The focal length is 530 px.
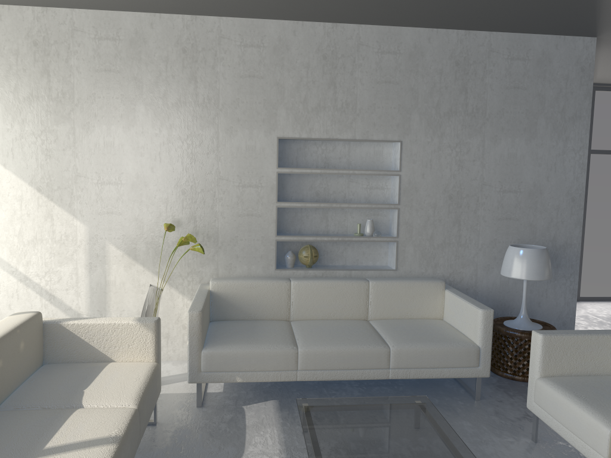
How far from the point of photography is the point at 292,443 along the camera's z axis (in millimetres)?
2762

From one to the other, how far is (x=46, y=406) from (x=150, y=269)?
1.62m

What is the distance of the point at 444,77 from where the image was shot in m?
3.95

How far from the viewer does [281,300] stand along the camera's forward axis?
12.3 ft

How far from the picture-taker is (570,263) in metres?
4.21

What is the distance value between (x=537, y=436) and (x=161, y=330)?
101 inches

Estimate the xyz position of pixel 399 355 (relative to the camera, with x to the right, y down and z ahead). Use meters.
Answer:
(0.58, 0.77, 3.24)

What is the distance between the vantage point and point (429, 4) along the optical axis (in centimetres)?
337

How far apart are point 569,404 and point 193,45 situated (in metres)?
3.19

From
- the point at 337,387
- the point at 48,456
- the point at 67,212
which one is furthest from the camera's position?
the point at 67,212

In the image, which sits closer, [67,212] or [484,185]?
[67,212]

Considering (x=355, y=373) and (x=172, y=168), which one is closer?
(x=355, y=373)

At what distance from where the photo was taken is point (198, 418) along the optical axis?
3021 millimetres

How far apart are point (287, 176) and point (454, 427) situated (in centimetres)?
214

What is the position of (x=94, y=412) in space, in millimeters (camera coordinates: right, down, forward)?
(-892, 779, 2239)

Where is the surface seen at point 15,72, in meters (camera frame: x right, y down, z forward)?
(-1.98, -1.07, 3.63)

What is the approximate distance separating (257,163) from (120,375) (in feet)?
5.95

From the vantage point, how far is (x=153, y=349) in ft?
9.48

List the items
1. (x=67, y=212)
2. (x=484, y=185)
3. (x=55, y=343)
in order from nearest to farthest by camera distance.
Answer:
(x=55, y=343) → (x=67, y=212) → (x=484, y=185)

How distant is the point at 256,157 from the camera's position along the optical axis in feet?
12.7

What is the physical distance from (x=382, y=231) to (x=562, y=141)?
61.1 inches

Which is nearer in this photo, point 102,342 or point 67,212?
point 102,342

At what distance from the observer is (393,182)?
414cm
